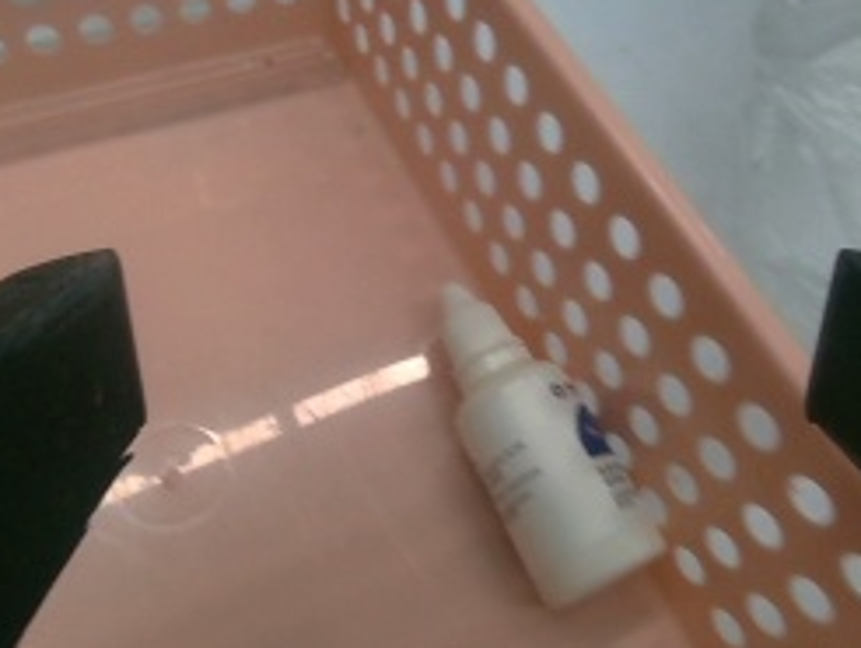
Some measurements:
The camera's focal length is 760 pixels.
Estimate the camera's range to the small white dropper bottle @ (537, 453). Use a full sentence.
Looking through the camera, the small white dropper bottle @ (537, 453) is about 0.171 m away.
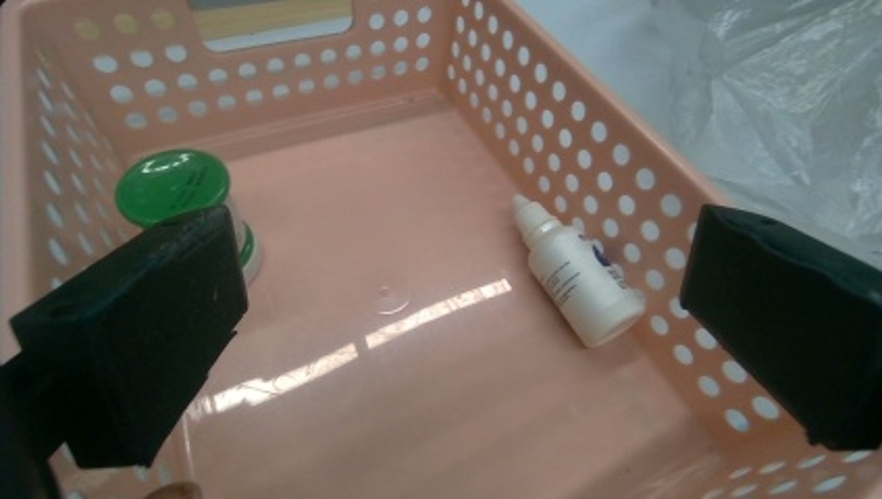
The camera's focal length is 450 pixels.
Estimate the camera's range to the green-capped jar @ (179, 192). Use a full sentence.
Looking through the camera, the green-capped jar @ (179, 192) is about 0.170 m away.
